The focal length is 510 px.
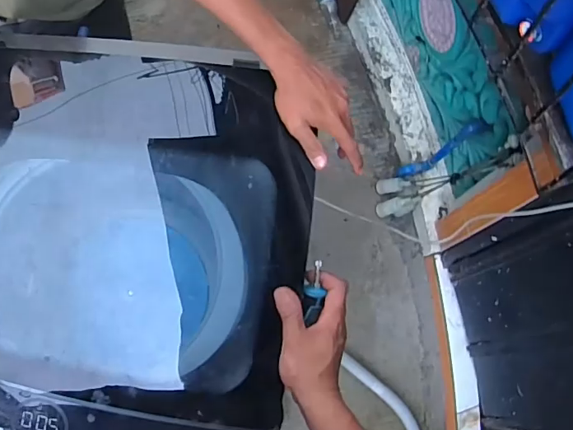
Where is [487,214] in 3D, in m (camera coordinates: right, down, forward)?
(0.506, 0.013, 1.185)

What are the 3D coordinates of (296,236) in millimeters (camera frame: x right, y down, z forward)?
(11, 24, 569)

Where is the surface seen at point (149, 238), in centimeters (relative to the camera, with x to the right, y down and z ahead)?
(-14.7, 2.5, 53.7)

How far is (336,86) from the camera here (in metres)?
0.571

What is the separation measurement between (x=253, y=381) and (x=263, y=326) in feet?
0.197

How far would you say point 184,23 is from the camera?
161.6cm

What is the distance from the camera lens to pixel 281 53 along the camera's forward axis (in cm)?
54.4

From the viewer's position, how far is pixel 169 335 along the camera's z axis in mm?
528

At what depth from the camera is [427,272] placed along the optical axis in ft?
4.775

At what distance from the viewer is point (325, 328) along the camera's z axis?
53.1 cm

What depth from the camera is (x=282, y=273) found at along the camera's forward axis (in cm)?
55.6

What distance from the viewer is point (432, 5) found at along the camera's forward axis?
1346mm

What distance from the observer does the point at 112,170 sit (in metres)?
0.552
